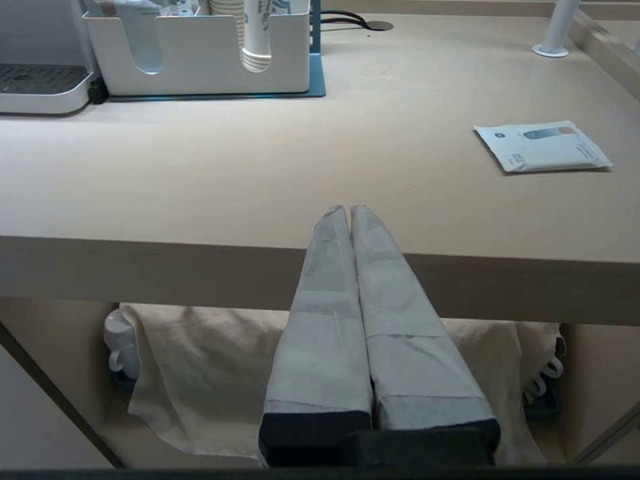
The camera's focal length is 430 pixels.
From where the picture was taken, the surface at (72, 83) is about 56 centimetres away.
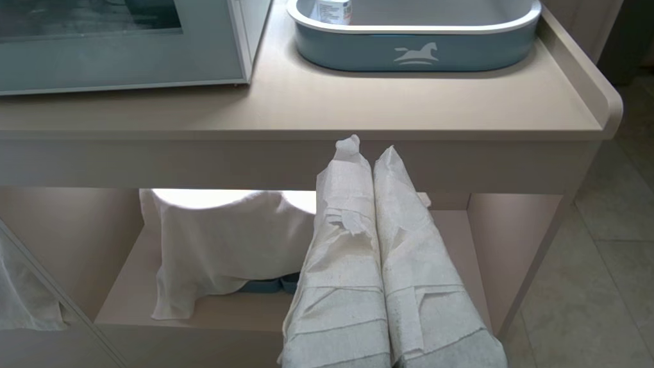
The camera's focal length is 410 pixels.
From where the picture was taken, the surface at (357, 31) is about 53 centimetres away.
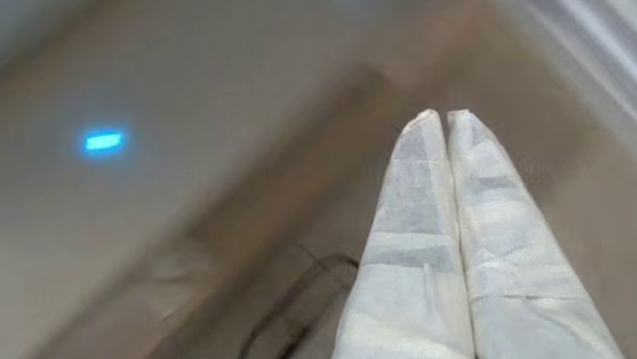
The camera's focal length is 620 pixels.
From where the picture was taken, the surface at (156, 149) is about 33 centimetres away.
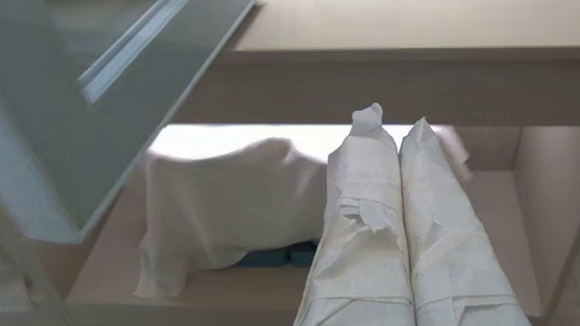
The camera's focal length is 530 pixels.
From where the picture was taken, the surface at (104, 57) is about 36 centimetres away.
